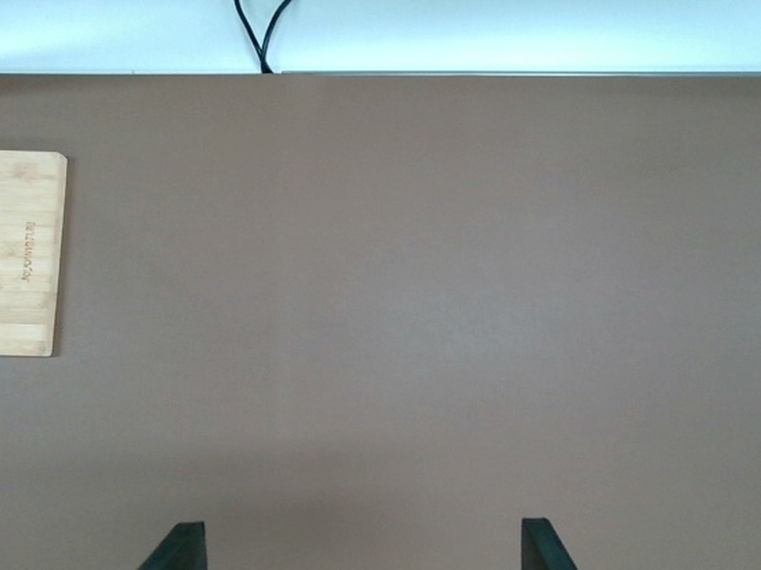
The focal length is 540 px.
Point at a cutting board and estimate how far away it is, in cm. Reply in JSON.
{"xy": [7, 192], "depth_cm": 61.5}
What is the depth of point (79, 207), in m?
0.63
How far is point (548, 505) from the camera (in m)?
0.61
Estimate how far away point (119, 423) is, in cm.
61.1
